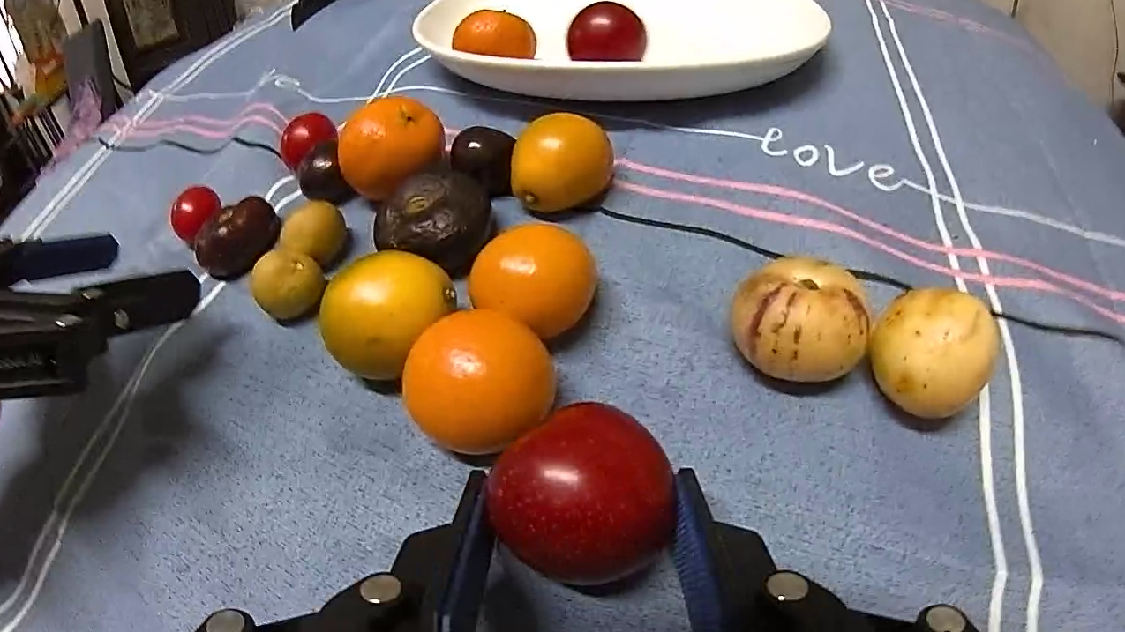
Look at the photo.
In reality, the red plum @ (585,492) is 3.7 cm wide.
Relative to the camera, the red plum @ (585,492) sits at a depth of 9.7 cm.
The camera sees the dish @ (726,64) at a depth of 20.8 cm.
